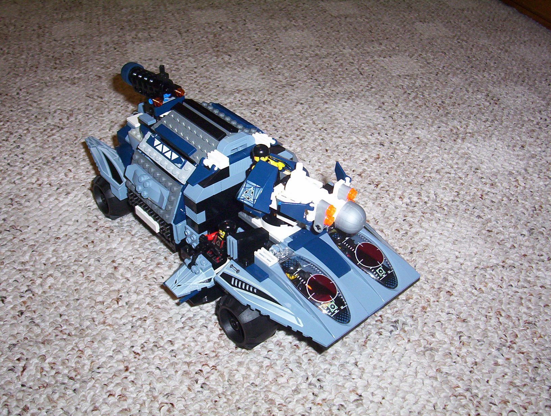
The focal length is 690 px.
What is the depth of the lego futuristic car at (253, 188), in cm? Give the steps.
Edge pixels: (120, 69), (408, 287)
Physical size ≈ 29.6 cm
Apparent size = sqrt((408 - 120)^2 + (287 - 69)^2) = 361 px
Depth = focal length * physical size / apparent size = 690 * 29.6 / 361 = 56.6 cm
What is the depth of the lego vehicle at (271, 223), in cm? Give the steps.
Edge pixels: (120, 70), (405, 288)
Physical size ≈ 29.5 cm
Apparent size = sqrt((405 - 120)^2 + (288 - 70)^2) = 359 px
Depth = focal length * physical size / apparent size = 690 * 29.5 / 359 = 56.7 cm
